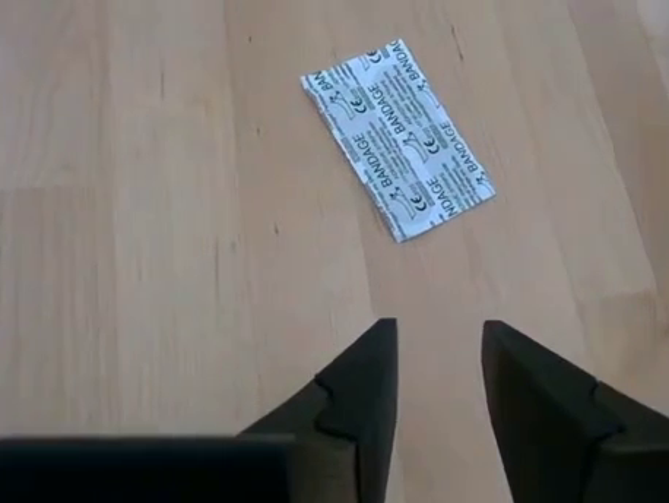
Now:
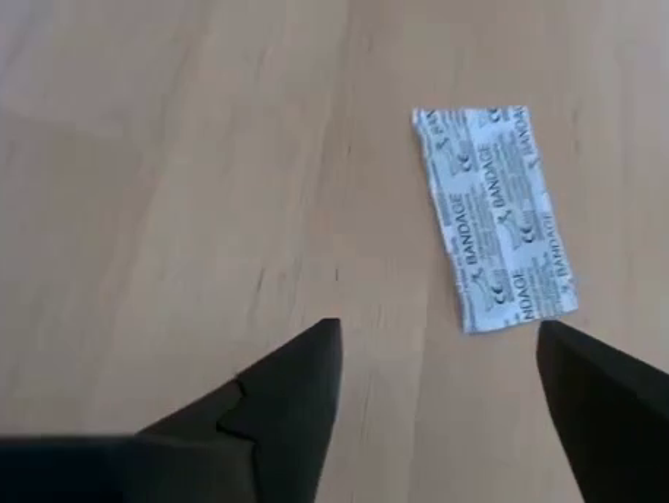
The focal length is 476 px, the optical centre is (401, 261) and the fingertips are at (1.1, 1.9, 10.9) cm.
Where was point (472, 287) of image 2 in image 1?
[393, 204]
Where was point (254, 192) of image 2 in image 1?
[190, 187]
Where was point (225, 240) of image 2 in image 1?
[179, 233]
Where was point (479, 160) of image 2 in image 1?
[373, 99]
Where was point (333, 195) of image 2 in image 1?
[254, 168]
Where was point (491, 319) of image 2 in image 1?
[417, 224]
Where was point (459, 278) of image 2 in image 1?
[379, 200]
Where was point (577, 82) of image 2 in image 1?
out of view
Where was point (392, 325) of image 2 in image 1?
[333, 255]
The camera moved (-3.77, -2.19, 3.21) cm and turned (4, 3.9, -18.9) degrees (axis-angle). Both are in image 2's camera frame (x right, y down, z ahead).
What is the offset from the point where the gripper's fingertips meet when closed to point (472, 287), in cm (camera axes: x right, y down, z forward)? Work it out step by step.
In image 1: (393, 204)
Lens distortion: small
Without the rotation = (393, 204) rotated by (-4, -3.9, 18.9) degrees = (375, 232)
Parallax in x = 375 - 472 = -97 px
Pixels from centre = 375 - 401 = -26 px
Depth = (focal length * move right - pixels from centre * move ahead) / parallax = (476 * (-3.77) - (-26) * 3.21) / (-97) = (-1794.52 - (-83.46)) / (-97) = -1711.06 / (-97) = 17.6 cm
Right of the camera = (x - centre x) * depth / focal length = (472 - 401) * 17.6 / 476 = 2.6 cm
Down from the camera = (y - centre y) * depth / focal length = (287 - 261) * 17.6 / 476 = 1.0 cm
Offset = (right, down, depth) - fingertips = (2.6, 1.0, 17.6) - (1.1, 1.9, 10.9) = (1.5, -0.9, 6.7) cm
Would closing now pinch that exact spot? no
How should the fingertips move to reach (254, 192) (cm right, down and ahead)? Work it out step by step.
In image 1: (190, 187)
Lens distortion: small
Without the rotation = (190, 187) rotated by (-4, -3.9, 18.9) degrees = (185, 148)
Parallax in x = 185 - 254 = -69 px
Pixels from centre = 185 - 401 = -216 px
Depth = (focal length * move right - pixels from centre * move ahead) / parallax = (476 * (-3.77) - (-216) * 3.21) / (-69) = (-1794.52 - (-693.36)) / (-69) = -1101.16 / (-69) = 16.0 cm
Right of the camera = (x - centre x) * depth / focal length = (254 - 401) * 16.0 / 476 = -4.9 cm
Down from the camera = (y - centre y) * depth / focal length = (192 - 261) * 16.0 / 476 = -2.3 cm
Offset = (right, down, depth) - fingertips = (-4.9, -2.3, 16.0) - (1.1, 1.9, 10.9) = (-6.0, -4.2, 5.1) cm
Would closing now pinch that exact spot? no
